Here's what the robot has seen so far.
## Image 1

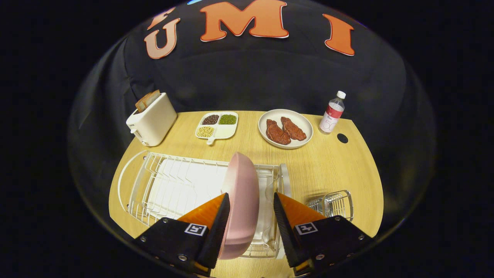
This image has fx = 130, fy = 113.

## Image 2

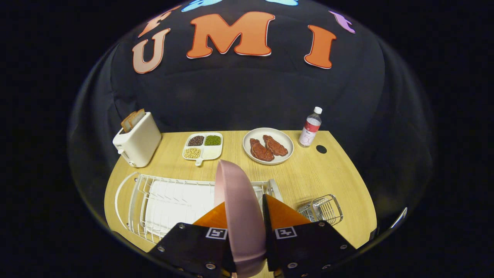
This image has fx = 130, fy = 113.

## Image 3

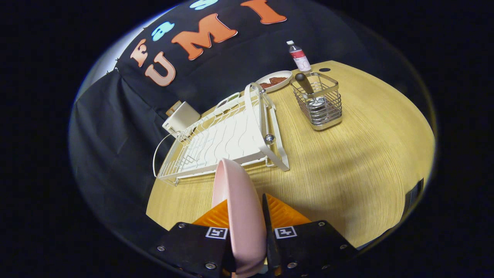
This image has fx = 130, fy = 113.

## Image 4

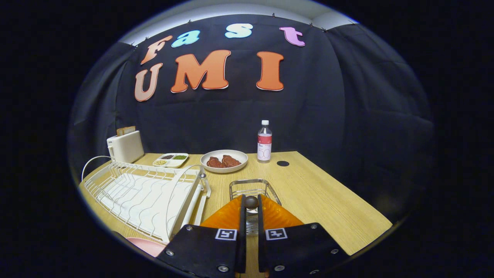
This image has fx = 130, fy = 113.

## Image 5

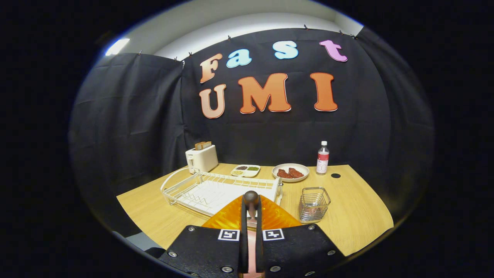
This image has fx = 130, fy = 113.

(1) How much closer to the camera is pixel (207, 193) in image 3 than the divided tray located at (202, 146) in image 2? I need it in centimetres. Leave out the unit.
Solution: 16.2
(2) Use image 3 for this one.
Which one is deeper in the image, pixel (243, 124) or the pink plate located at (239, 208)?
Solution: pixel (243, 124)
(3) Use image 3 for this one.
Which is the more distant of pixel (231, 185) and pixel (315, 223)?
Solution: pixel (231, 185)
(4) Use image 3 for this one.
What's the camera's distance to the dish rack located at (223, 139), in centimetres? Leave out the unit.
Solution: 39.5
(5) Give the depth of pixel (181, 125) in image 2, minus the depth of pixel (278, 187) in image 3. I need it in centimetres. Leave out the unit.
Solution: 39.7
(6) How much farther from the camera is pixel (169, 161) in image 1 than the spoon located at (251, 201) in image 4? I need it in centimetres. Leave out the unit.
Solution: 22.1
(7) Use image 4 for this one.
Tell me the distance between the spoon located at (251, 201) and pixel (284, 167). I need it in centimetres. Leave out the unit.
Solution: 35.4
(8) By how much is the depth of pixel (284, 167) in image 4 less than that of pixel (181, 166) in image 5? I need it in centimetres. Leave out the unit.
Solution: 55.7
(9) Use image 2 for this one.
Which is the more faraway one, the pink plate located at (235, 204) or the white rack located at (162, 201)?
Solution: white rack
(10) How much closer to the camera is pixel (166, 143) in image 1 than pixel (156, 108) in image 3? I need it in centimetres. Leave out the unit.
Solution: 41.4
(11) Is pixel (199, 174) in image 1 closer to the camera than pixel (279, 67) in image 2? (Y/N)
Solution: Y
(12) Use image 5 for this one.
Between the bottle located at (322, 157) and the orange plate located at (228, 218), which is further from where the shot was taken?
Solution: bottle
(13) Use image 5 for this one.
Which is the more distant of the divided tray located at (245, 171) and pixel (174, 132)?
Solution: pixel (174, 132)
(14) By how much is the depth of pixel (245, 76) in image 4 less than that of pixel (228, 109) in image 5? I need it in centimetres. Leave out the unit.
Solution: 30.3
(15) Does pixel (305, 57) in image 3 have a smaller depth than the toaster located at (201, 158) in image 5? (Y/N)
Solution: Y
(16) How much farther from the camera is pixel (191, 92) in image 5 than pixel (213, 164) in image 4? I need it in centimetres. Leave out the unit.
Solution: 53.1
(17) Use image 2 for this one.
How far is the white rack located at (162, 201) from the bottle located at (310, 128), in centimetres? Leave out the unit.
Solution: 56.3
